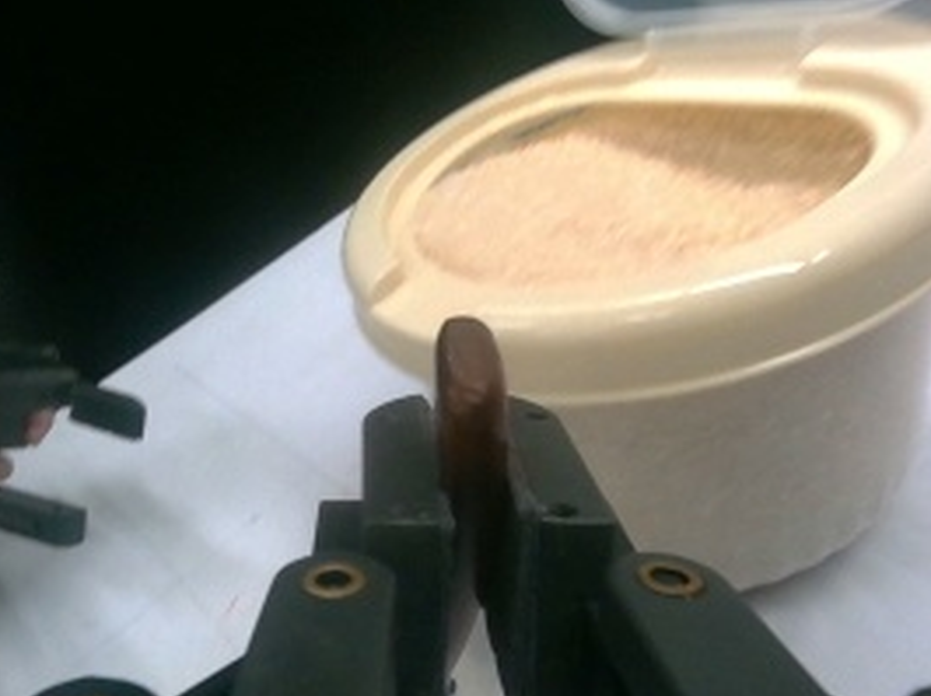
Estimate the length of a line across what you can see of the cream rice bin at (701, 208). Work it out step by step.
Physical size ≈ 18.8 cm
Opposite edges: (521, 78), (924, 385)
Apparent size = sqrt((924 - 521)^2 + (385 - 78)^2) = 507 px
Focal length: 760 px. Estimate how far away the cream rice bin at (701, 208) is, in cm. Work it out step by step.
Distance from the camera = focal length * physical size / apparent size = 760 * 18.8 / 507 = 28.2 cm
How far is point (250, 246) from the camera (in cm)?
133.8
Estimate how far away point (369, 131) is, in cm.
142.4
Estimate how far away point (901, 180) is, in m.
0.186
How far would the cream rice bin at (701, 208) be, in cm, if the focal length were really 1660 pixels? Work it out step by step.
Distance from the camera = focal length * physical size / apparent size = 1660 * 18.8 / 507 = 61.6 cm
